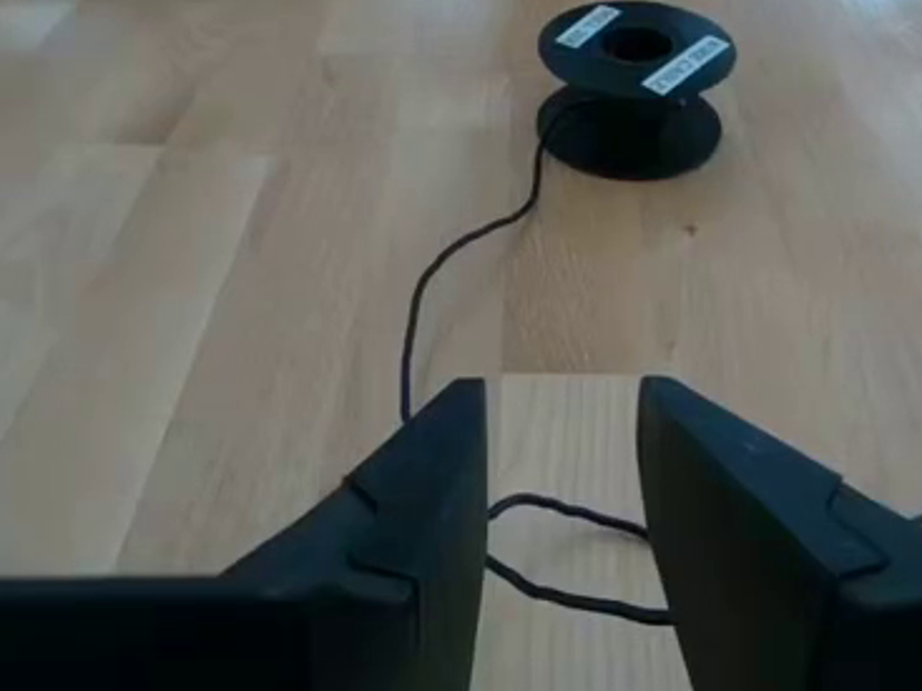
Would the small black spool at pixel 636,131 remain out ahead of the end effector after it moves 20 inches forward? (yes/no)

no

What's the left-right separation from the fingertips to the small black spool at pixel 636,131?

right 4.3 centimeters

